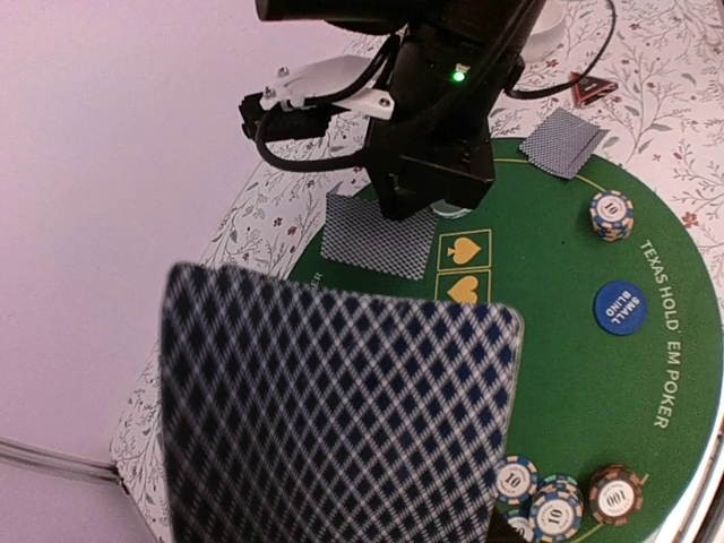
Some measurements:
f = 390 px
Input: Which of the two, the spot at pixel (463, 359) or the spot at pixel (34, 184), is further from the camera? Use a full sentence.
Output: Of the spot at pixel (463, 359) and the spot at pixel (34, 184), the one with the larger depth is the spot at pixel (34, 184).
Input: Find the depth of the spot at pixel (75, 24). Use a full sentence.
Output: The distance from the camera to the spot at pixel (75, 24) is 14.2 inches.
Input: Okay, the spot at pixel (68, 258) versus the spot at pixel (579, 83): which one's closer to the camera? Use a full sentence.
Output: Of the two, the spot at pixel (68, 258) and the spot at pixel (579, 83), the one nearest the camera is the spot at pixel (579, 83).
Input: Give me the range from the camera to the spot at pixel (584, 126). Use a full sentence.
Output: The camera's distance to the spot at pixel (584, 126) comes out to 14.3 inches.
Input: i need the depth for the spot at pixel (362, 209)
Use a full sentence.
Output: In camera coordinates, the spot at pixel (362, 209) has a depth of 11.4 inches.
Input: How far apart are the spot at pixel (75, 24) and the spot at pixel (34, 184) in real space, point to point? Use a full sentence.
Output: The real-world distance between the spot at pixel (75, 24) and the spot at pixel (34, 184) is approximately 9.2 inches.
